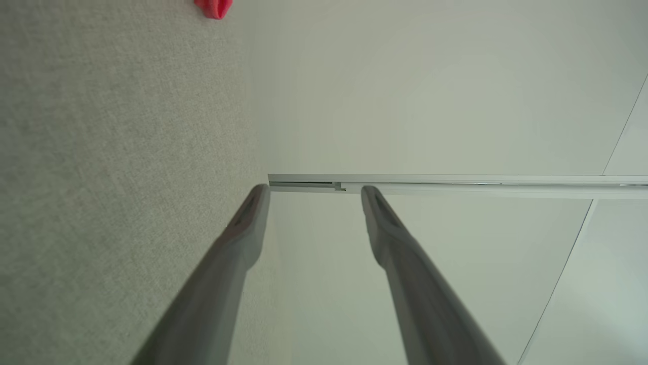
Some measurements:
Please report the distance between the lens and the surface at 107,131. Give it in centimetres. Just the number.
13.3
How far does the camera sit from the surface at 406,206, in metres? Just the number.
0.797
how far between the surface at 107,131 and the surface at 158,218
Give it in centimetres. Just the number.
6.6
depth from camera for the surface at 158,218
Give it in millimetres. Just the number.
169
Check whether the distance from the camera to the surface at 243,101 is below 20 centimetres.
No
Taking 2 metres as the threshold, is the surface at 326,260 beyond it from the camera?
No
